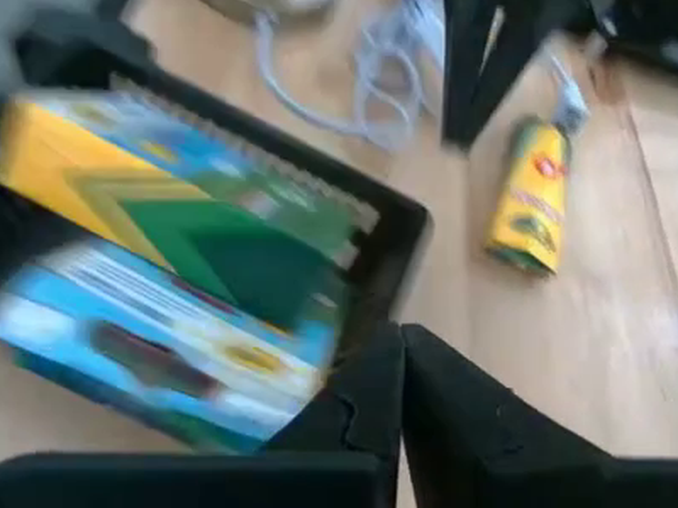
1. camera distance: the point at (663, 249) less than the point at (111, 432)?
nope
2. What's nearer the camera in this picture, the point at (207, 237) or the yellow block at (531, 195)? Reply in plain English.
Between the point at (207, 237) and the yellow block at (531, 195), the lens is nearest to the point at (207, 237).
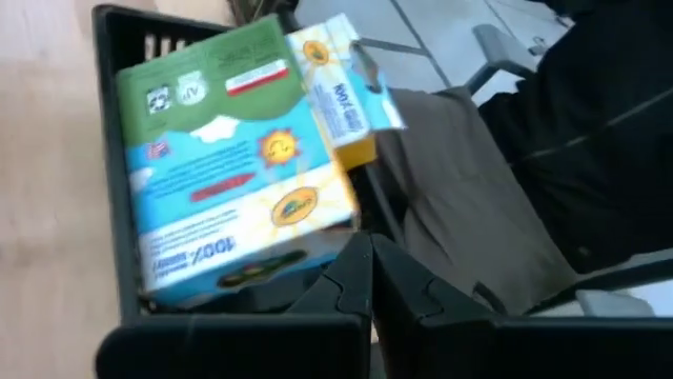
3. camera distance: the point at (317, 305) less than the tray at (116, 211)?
yep
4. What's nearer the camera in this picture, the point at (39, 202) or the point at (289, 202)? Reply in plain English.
Between the point at (39, 202) and the point at (289, 202), the lens is nearest to the point at (289, 202).
